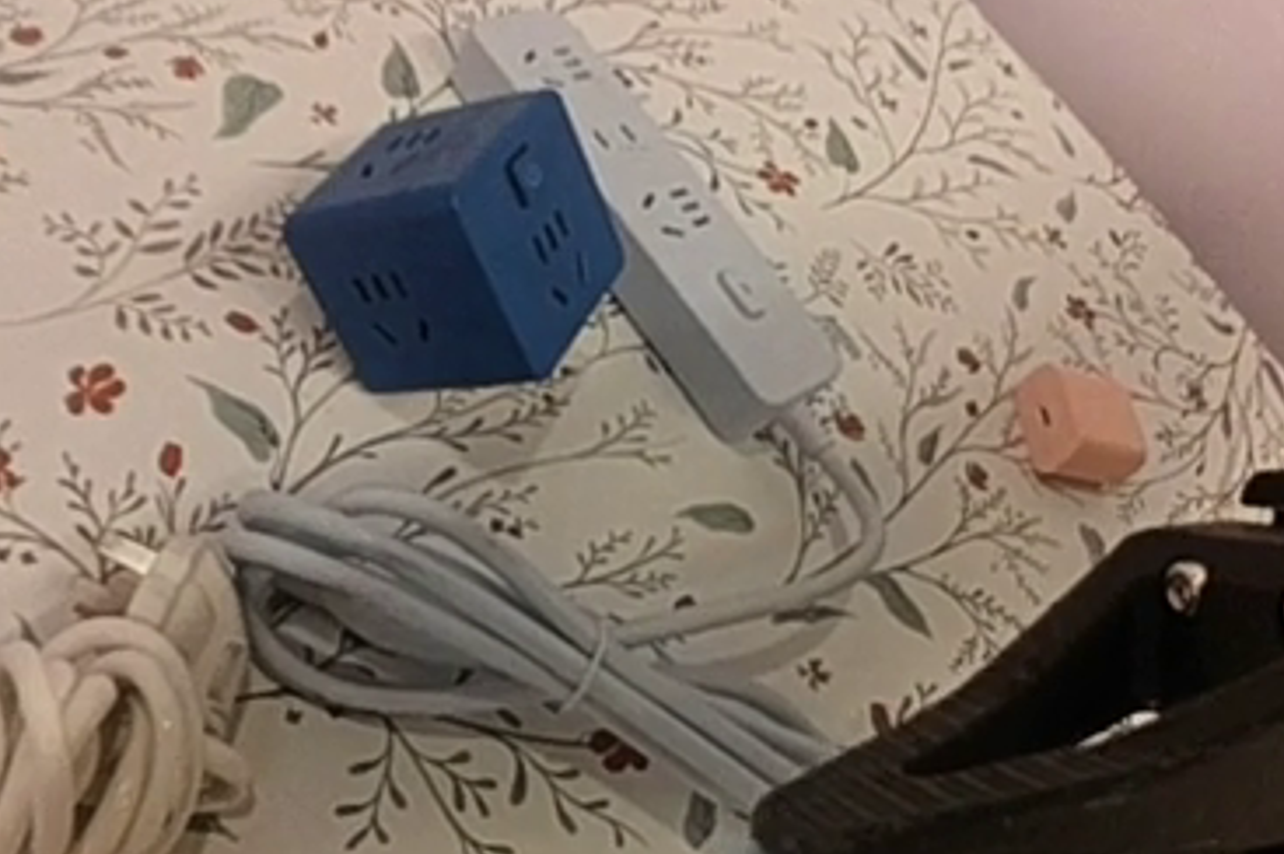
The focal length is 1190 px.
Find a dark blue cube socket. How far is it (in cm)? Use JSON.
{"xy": [456, 253], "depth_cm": 27.1}
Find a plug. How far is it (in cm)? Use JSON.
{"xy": [704, 295], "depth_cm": 36.8}
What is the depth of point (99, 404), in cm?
27.7
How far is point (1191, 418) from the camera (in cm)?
54.0
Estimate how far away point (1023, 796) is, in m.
0.101
